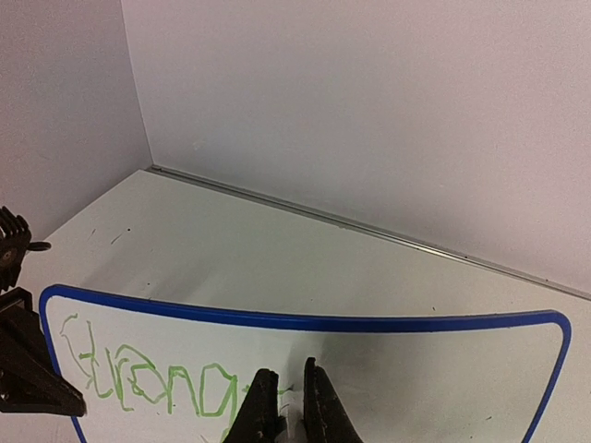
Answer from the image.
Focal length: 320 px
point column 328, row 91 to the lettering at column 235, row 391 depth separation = 27.5 centimetres
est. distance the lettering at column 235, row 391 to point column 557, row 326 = 17.1 centimetres
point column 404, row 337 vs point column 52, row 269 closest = point column 404, row 337
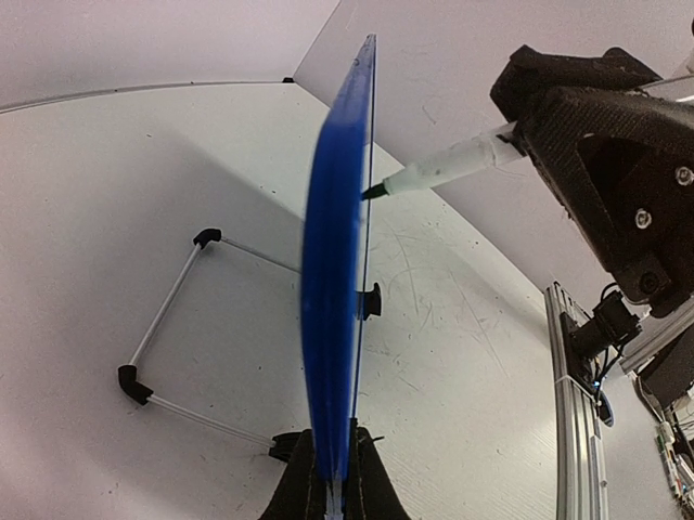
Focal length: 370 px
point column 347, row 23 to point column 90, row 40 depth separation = 37.1 centimetres
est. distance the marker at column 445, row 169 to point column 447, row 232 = 55.0 centimetres
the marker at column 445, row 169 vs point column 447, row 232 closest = the marker at column 445, row 169
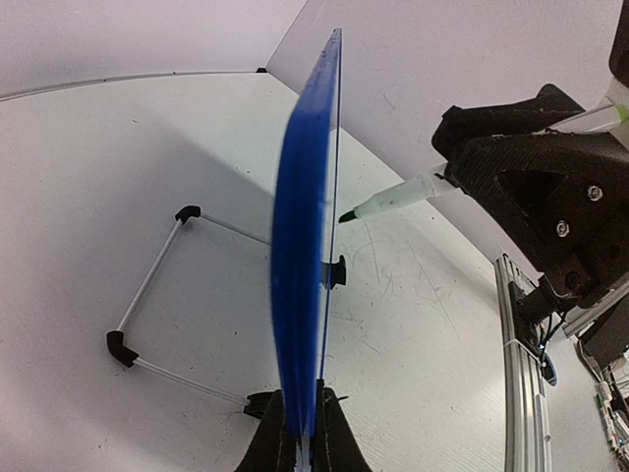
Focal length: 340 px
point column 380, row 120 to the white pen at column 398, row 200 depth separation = 59.9 centimetres
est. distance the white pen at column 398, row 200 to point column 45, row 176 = 29.9 centimetres
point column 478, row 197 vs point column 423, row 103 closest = point column 478, row 197
